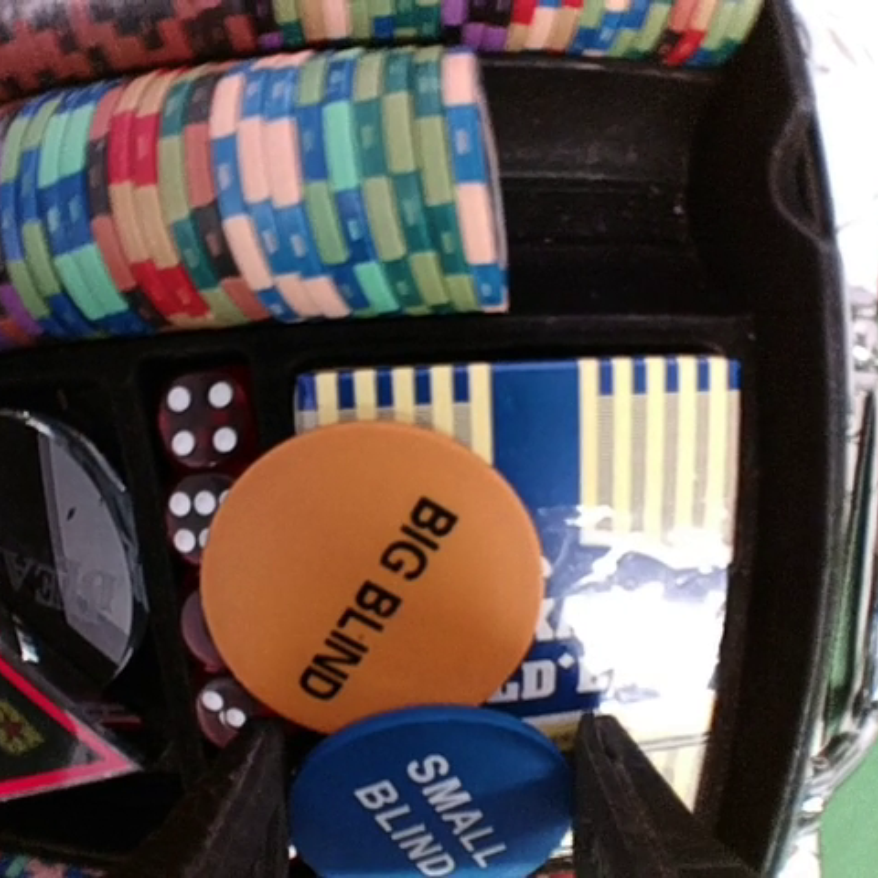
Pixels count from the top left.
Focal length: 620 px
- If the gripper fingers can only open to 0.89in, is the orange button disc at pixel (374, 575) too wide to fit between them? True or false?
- True.
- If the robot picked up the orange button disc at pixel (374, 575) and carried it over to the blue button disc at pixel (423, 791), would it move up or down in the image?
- Down.
